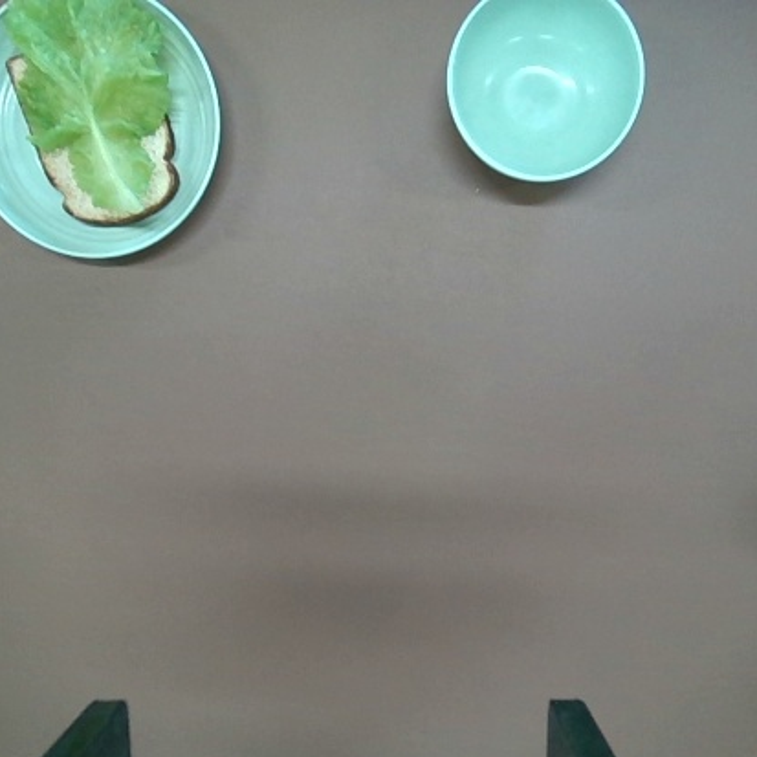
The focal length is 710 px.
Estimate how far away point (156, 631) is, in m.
0.619
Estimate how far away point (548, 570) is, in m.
0.595
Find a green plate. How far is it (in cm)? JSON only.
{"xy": [187, 175], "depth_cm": 54.8}
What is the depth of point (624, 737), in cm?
61.6
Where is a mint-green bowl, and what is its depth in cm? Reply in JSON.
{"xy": [545, 83], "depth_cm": 52.3}
